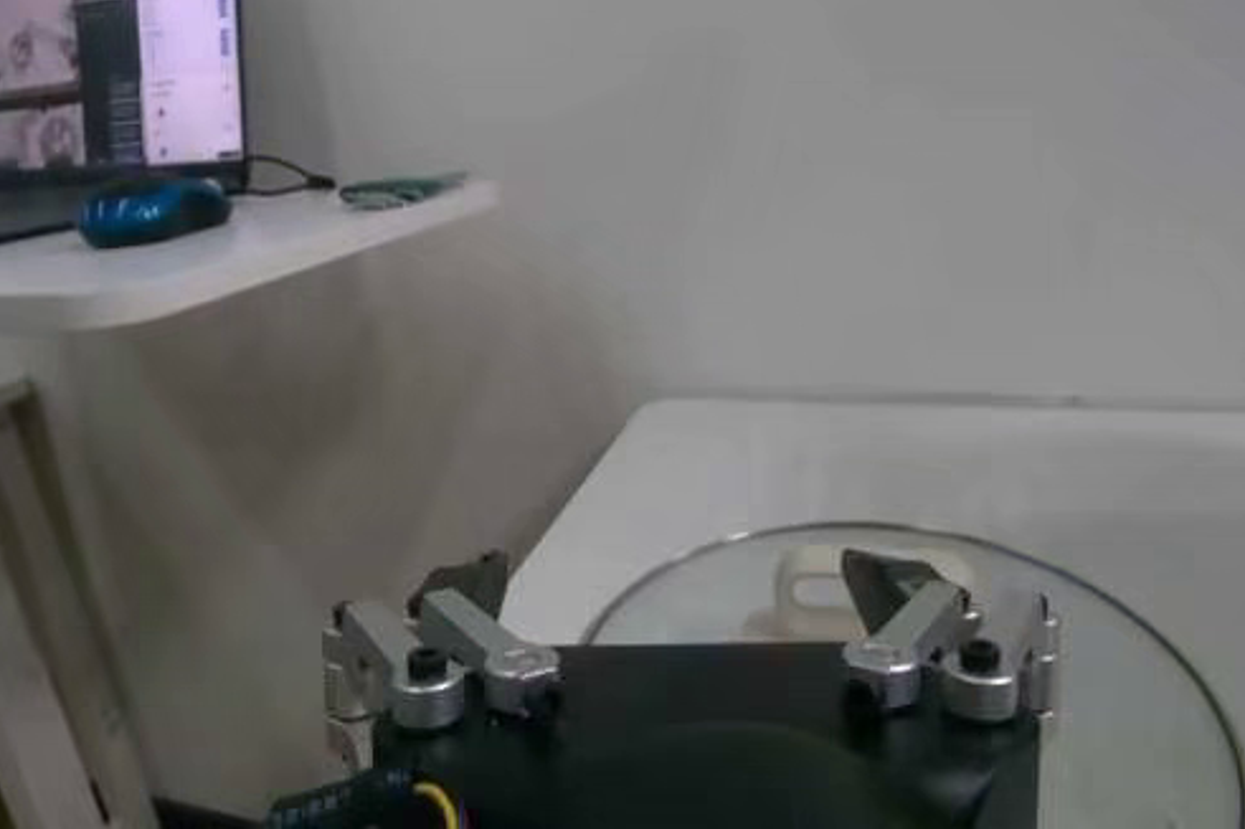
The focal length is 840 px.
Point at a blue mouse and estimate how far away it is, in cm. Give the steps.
Pixel: (138, 211)
Endpoints: (76, 220), (229, 198)
Apparent size = √((229 - 76)² + (220 - 198)²) = 155 px
Real size ≈ 8.3 cm
Depth = focal length · real size / apparent size = 840 · 8.3 / 155 = 45.0 cm
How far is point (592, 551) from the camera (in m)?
0.523
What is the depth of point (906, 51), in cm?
62.4
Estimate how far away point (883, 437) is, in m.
0.645
